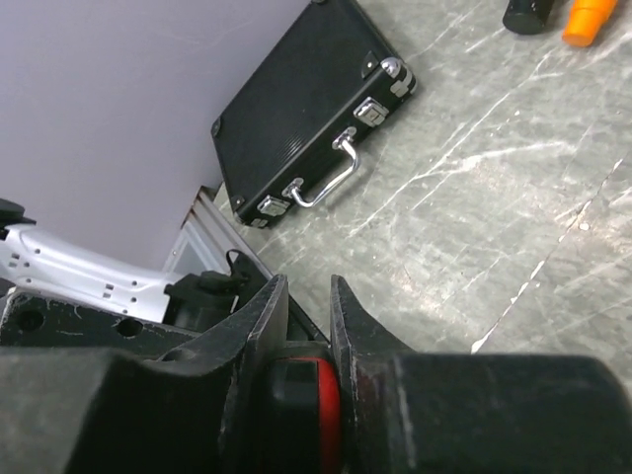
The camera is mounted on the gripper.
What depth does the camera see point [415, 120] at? 0.454 m
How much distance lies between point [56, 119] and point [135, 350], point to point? 0.537 m
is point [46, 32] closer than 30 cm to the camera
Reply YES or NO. NO
